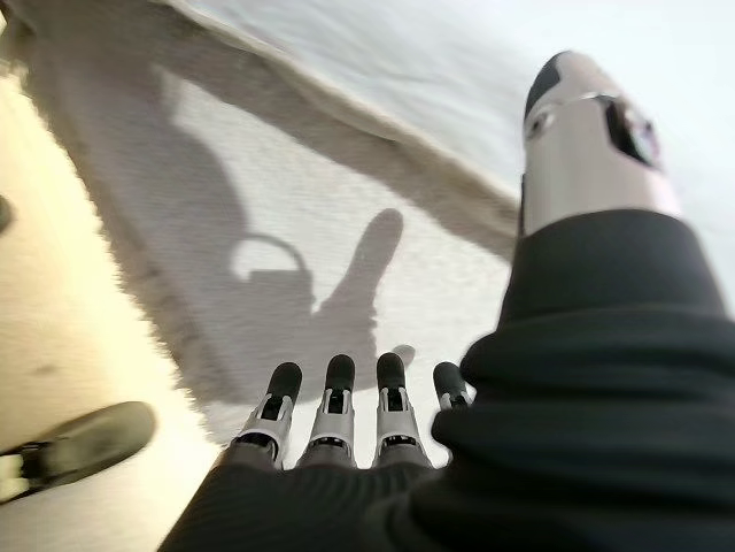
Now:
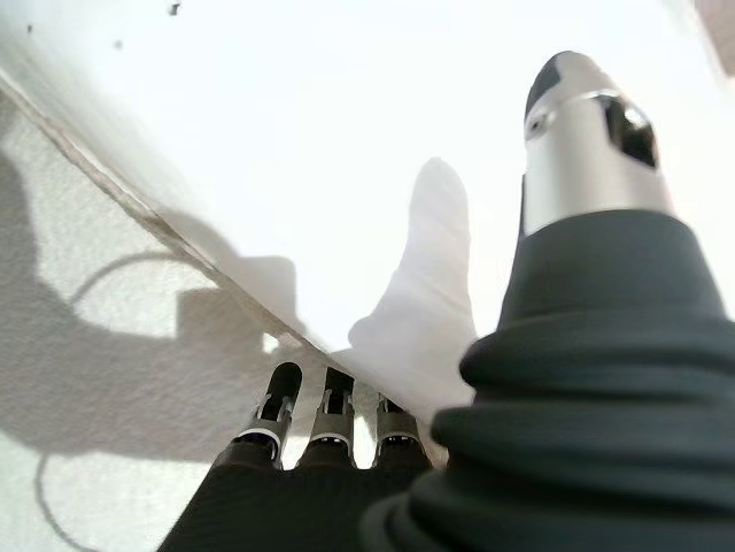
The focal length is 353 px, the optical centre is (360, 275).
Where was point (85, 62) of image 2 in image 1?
out of view
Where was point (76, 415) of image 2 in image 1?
[361, 291]
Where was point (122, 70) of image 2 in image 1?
out of view
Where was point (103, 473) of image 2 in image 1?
[401, 332]
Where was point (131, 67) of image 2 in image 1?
out of view
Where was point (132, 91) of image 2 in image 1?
out of view
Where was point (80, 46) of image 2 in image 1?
out of view
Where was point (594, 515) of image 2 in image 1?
on the gripper
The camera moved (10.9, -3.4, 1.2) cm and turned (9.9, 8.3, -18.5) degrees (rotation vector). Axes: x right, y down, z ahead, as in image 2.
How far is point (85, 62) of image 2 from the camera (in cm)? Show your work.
In image 1: out of view, so can't triangulate
Depth ~ 12.8 cm
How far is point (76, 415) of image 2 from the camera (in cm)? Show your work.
In image 1: (361, 291)
Lens distortion: small
Corrected for the turn = (361, 291) rotated by (-9.9, -8.3, 18.5) degrees = (294, 344)
Parallax in x = 294 - 76 = 218 px
Pixels from centre = 294 - 360 = -66 px
Depth = (focal length * move right - pixels from centre * move ahead) / parallax = (353 * 10.9 - (-66) * 1.2) / 218 = (3847.7 - (-79.2)) / 218 = 3926.9 / 218 = 18.0 cm
